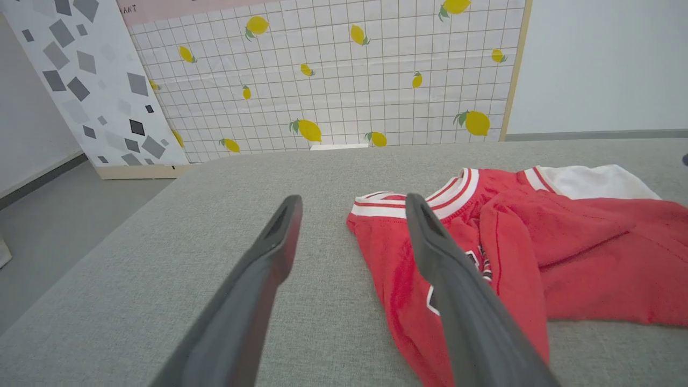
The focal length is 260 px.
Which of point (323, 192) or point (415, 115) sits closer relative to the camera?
point (323, 192)

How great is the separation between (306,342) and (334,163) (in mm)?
270

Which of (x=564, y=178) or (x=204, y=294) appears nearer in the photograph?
(x=204, y=294)

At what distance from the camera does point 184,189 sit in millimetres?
414

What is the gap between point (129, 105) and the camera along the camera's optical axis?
102.8 centimetres

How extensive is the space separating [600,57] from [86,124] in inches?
81.84

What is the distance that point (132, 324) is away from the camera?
21.5 centimetres

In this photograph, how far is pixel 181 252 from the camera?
0.28m

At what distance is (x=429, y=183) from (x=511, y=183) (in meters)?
0.09

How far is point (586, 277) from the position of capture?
18.1cm

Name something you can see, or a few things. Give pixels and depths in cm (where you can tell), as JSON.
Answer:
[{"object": "lemon-printed panel", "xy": [333, 80], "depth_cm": 87.6}, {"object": "grey-patched panel", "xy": [92, 80], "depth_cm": 98.5}, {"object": "bare grey floor", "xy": [49, 226]}]

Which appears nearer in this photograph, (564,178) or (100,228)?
(564,178)

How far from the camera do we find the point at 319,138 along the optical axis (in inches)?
39.39

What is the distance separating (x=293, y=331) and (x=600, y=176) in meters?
0.34

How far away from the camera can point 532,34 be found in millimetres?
876

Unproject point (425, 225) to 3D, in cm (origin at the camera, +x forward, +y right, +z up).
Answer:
(8.7, 2.8, -1.4)

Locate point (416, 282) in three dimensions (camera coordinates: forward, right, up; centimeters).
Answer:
(17.3, 4.8, -6.6)

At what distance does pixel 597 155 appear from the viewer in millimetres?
354
